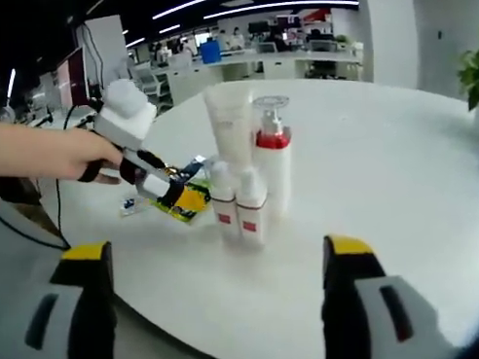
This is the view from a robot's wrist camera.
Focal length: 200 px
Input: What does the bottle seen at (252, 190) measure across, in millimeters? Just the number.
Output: 29
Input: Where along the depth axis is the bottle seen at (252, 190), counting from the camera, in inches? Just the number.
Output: 7.4
